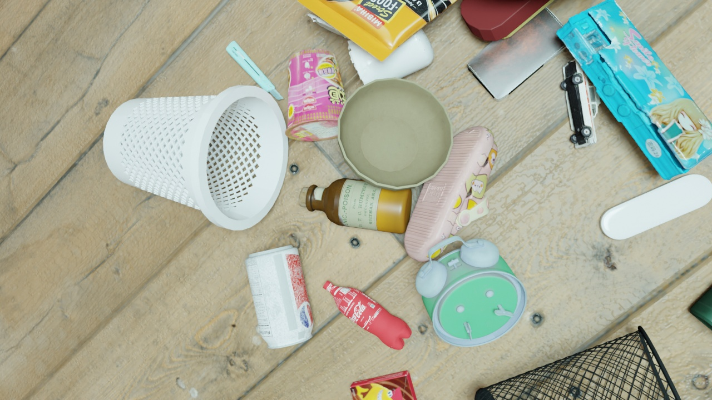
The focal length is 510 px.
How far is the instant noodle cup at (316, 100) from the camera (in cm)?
72.4
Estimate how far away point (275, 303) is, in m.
0.702
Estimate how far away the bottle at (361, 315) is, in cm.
72.8
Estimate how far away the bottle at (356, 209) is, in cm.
71.9
